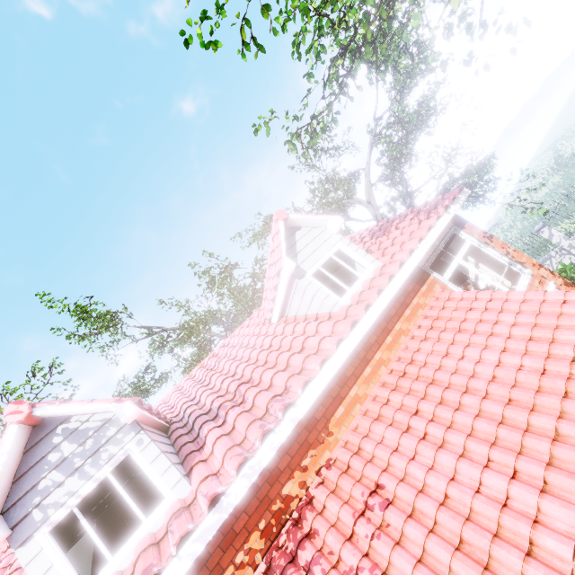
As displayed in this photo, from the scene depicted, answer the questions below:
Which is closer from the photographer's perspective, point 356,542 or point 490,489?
point 490,489

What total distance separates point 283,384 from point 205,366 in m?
5.30

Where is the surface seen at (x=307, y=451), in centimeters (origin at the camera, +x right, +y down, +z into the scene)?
(34, 277, 485)

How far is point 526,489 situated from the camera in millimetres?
3262

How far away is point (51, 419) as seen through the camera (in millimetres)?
4590

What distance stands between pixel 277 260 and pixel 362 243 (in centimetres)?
418

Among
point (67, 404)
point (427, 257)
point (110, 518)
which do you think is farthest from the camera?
point (110, 518)

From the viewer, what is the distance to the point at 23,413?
423 cm

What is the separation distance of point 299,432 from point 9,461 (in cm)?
425

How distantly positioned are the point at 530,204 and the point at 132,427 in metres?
35.0

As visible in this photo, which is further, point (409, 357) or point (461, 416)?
point (409, 357)

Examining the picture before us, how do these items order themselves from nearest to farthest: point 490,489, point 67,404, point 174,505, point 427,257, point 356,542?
point 490,489 < point 356,542 < point 174,505 < point 67,404 < point 427,257

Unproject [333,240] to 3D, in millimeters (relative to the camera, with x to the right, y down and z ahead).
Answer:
(1193, -1216, 7410)

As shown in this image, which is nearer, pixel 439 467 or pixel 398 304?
pixel 439 467

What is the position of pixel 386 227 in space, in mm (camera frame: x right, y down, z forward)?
(3367, -2026, 9750)

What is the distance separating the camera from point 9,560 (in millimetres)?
6258

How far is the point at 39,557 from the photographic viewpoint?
3.78m

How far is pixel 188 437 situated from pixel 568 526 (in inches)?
226

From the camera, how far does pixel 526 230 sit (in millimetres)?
22516

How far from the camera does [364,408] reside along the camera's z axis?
209 inches

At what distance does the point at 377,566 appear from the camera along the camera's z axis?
11.2 feet

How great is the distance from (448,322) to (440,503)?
3414 mm

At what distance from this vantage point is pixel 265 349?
722 centimetres
